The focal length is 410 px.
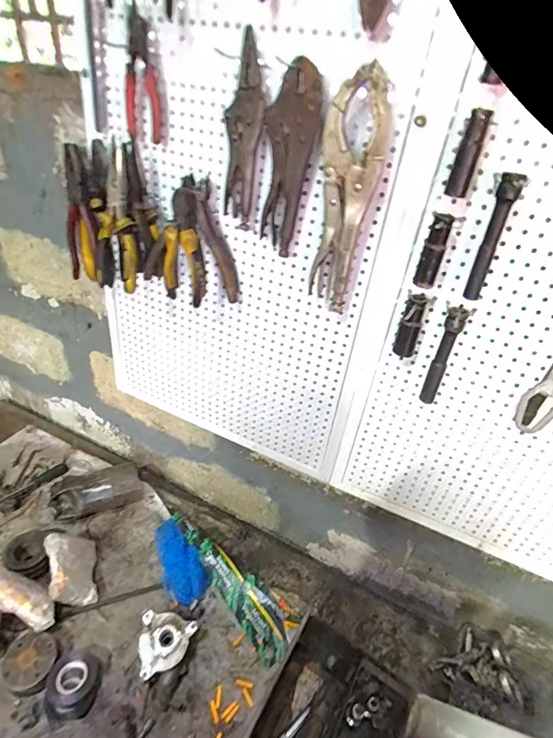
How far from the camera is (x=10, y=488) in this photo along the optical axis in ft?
3.22

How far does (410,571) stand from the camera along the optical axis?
2.739 feet

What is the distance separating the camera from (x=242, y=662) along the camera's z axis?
2.379ft

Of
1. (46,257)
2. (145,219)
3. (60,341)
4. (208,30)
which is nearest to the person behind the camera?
(208,30)

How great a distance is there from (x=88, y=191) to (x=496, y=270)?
565 millimetres

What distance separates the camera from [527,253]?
0.45 m

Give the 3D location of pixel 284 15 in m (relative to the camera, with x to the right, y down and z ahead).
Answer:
(0.008, -0.385, 0.447)

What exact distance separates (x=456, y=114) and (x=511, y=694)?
0.87 m

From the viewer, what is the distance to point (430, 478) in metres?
0.64

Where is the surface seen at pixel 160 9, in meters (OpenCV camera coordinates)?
(-0.134, -0.416, 0.474)

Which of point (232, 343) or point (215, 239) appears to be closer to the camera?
point (215, 239)

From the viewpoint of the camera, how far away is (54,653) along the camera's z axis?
26.92 inches

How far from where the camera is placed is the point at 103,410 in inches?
41.12

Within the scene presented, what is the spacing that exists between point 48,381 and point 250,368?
2.306ft

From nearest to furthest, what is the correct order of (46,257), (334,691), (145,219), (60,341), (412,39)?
(412,39)
(145,219)
(334,691)
(46,257)
(60,341)

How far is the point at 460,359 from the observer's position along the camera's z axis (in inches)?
21.07

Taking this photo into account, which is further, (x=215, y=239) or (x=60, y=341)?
(x=60, y=341)

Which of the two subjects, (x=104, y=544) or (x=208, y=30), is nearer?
(x=208, y=30)

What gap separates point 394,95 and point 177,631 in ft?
2.72

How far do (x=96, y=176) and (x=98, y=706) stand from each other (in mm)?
818

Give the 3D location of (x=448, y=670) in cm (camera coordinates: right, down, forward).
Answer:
(30.5, 53.6, 72.9)

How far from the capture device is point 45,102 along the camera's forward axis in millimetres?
659

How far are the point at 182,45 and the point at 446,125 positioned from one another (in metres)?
0.34
